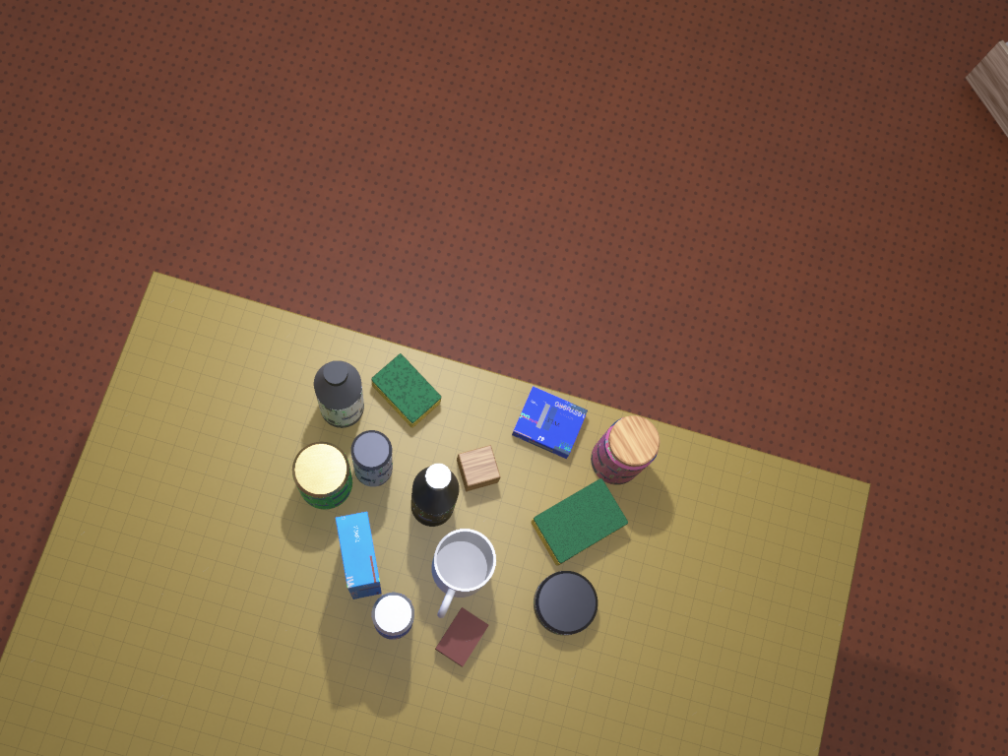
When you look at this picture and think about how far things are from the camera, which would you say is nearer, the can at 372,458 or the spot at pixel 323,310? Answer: The can at 372,458.
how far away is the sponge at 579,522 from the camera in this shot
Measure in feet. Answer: The depth is 5.1 feet.
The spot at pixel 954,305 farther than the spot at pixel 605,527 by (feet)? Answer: The spot at pixel 954,305 is farther by 2.9 feet.
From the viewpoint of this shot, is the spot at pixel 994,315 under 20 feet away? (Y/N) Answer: Y
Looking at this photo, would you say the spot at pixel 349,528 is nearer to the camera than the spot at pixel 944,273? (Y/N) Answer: Y
